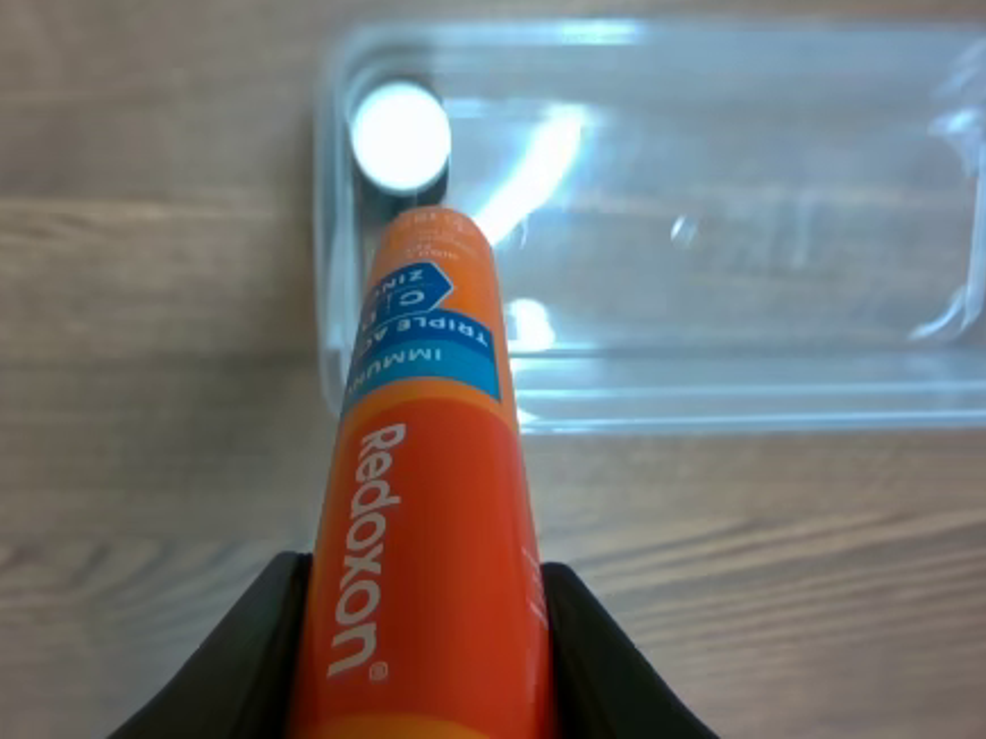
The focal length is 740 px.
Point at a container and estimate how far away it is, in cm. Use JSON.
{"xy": [803, 214], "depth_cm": 34.2}
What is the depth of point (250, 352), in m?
0.34
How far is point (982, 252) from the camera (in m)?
0.35
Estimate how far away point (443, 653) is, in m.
0.07
